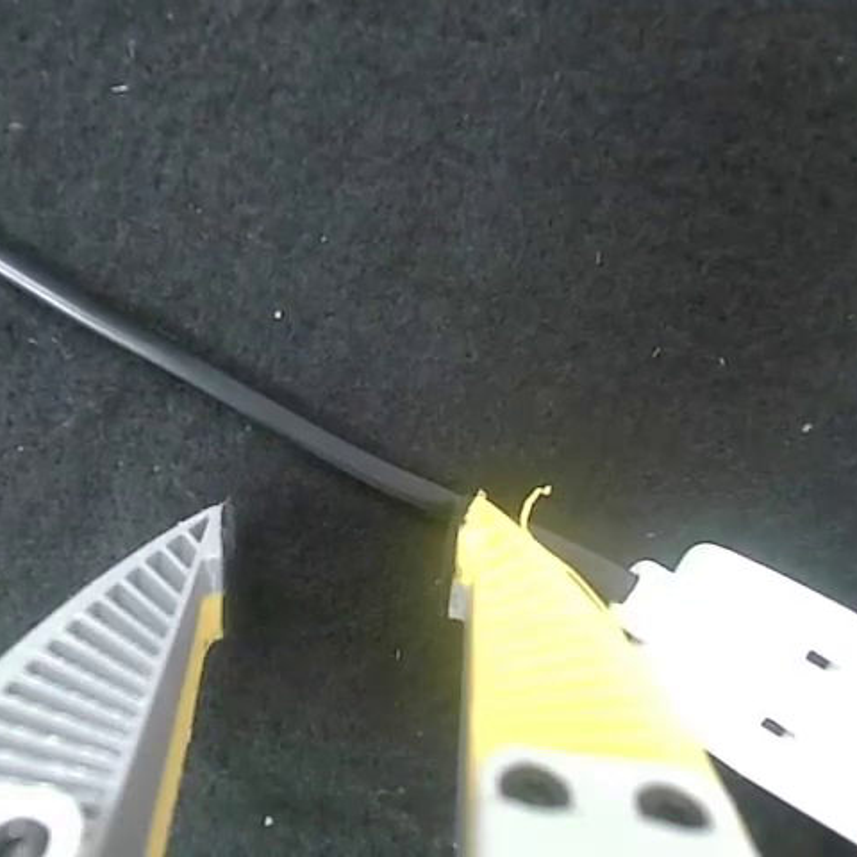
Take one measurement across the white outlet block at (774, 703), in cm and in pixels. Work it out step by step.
Real size ≈ 2.9 cm
Opposite edges: (734, 770), (836, 603)
Size in the image = √((836 − 734)² + (770 − 603)²) = 196 px
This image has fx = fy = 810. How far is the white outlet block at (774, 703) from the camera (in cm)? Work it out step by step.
Depth = focal length × real size ÷ size in the image = 810 × 2.9 ÷ 196 = 12.0 cm
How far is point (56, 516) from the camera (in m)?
0.125
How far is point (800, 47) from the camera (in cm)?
12.9
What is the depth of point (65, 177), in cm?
12.1
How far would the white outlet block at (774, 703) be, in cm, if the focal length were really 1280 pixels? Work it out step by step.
Depth = focal length × real size ÷ size in the image = 1280 × 2.9 ÷ 196 = 18.9 cm
